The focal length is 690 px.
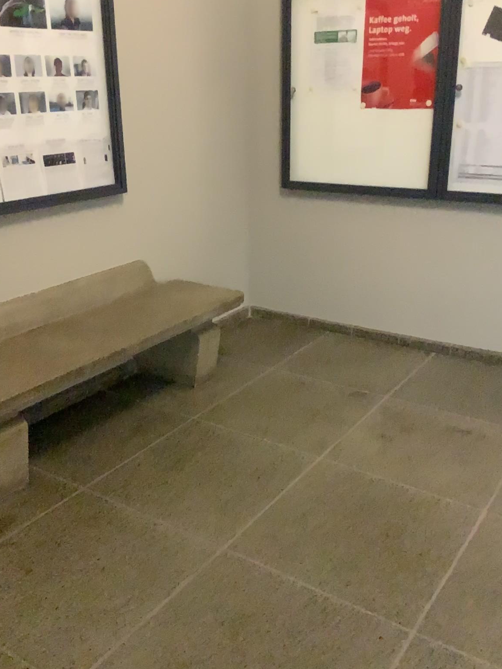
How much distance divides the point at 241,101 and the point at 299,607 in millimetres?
3015

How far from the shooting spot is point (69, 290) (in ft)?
10.7

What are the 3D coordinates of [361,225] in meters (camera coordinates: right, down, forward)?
(0.64, -0.64, 4.00)

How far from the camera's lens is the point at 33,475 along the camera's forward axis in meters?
2.79

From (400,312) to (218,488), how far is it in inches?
71.3

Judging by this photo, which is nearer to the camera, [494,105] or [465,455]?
[465,455]

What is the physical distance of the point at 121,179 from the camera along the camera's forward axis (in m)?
3.37

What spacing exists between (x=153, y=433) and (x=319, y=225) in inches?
68.7

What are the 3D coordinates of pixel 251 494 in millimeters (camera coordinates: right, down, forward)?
(1, 613, 2654)

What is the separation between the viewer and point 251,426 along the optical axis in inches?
124

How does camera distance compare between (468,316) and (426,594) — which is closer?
(426,594)

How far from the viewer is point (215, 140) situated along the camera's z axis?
13.4 feet

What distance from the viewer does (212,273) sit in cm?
428

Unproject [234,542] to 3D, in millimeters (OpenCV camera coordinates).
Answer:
(-55, 713, 2373)

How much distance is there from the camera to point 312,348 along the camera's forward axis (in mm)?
4035

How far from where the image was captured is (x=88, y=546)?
2.36 metres

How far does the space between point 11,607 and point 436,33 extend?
10.4 feet

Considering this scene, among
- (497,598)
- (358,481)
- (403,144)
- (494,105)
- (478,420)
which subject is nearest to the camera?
(497,598)

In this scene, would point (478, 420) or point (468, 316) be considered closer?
point (478, 420)

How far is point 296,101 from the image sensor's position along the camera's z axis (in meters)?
3.99

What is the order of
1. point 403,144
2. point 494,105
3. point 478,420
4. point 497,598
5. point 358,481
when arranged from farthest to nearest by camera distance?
point 403,144 → point 494,105 → point 478,420 → point 358,481 → point 497,598

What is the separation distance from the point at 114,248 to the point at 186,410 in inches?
36.0

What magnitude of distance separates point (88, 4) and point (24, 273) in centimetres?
125
